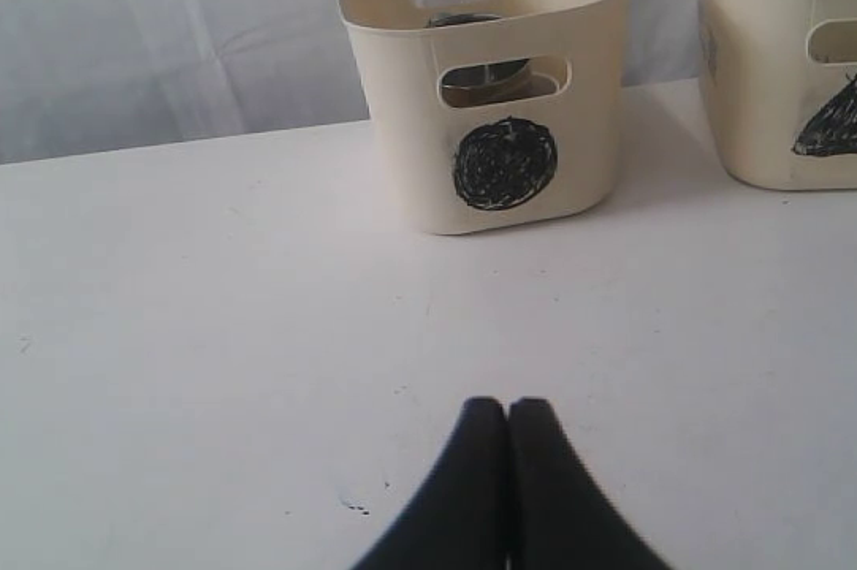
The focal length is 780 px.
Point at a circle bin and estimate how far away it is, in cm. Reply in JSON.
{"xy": [490, 163], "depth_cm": 48.8}
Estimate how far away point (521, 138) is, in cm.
48.2
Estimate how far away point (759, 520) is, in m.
0.313
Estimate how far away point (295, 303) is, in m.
0.478
